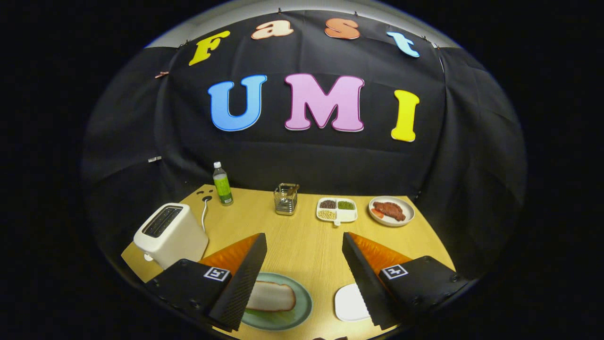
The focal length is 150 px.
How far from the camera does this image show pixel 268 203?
2.147ft

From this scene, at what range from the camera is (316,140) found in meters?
0.666

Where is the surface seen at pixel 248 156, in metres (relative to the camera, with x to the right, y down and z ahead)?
(-0.286, -0.112, 0.723)

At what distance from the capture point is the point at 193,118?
2.121 ft

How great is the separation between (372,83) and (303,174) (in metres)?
0.602

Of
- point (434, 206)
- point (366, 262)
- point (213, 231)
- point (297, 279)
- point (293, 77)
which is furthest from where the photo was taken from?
point (434, 206)

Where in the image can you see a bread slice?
[271,296]

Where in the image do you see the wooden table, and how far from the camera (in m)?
(302, 245), 0.425 m

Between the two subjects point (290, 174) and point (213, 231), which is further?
point (290, 174)

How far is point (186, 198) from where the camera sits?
0.644 metres

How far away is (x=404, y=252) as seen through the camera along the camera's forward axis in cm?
34.5

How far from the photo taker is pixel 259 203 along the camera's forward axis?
2.120ft

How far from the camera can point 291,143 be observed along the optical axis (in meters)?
0.681

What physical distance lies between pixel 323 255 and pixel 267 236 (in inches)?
7.70

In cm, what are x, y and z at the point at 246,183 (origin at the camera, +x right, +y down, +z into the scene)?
(-32.2, 4.4, 78.9)

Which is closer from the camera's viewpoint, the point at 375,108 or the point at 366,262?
the point at 366,262

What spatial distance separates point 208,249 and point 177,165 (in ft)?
2.449

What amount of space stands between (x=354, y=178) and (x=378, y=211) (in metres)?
0.242

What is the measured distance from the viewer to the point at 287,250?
405 millimetres
